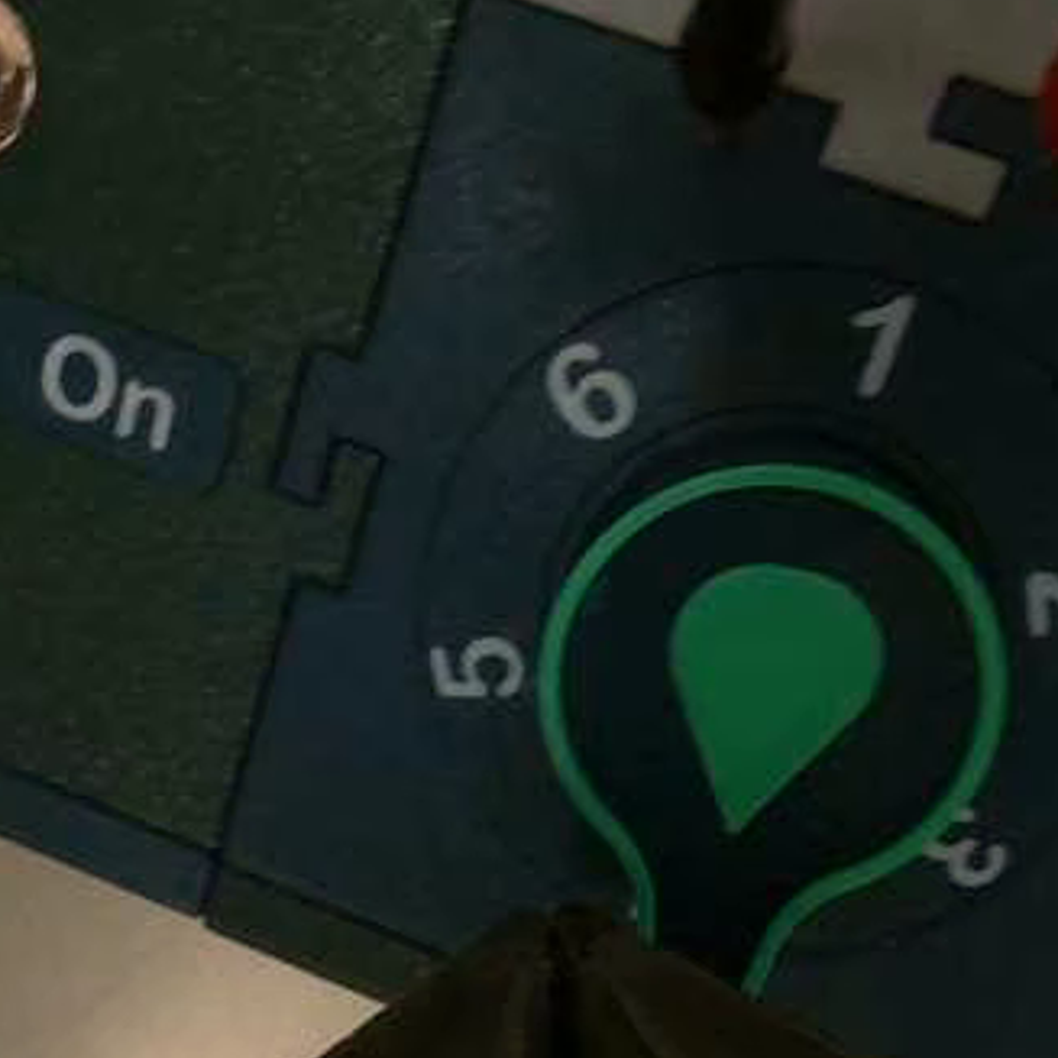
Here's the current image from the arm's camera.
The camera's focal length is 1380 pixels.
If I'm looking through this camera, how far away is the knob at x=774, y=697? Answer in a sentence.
The range from the camera to the knob at x=774, y=697 is 12.3cm.
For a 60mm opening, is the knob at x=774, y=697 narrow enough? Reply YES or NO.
YES
